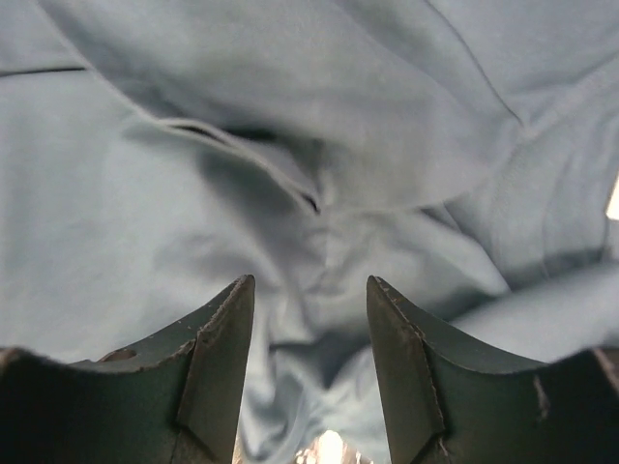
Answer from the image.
(1) the depth at point (92, 38)?
1: 186 mm 2: 376 mm
Solution: 1
(2) So how far away from us is point (331, 130) in this picture?
1: 403 mm 2: 282 mm 3: 197 mm 4: 576 mm
Solution: 3
(3) Tell me the distance from the viewpoint to point (232, 373).
1: 111 mm 2: 62 mm
Solution: 1
